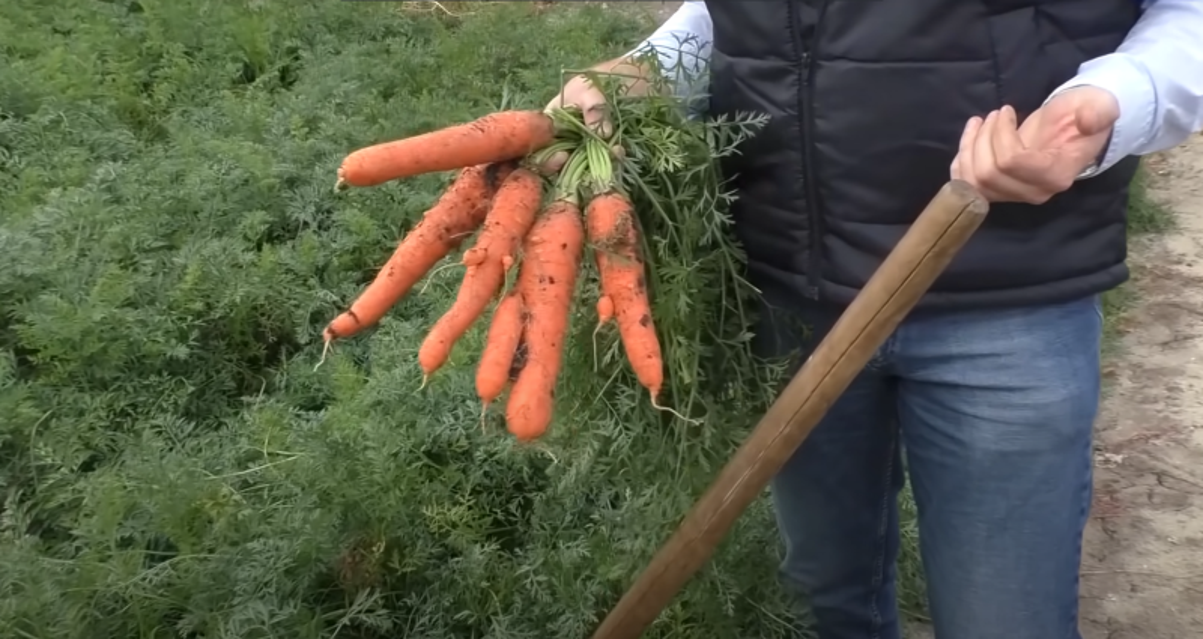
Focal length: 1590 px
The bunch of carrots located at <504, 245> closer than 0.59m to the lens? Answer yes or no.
no

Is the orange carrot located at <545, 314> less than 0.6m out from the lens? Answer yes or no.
no

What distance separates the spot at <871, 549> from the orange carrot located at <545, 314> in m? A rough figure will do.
0.4m

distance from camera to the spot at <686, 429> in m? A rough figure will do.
I'd say 1.2m.

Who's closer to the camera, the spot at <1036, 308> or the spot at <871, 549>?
That's the spot at <1036, 308>.

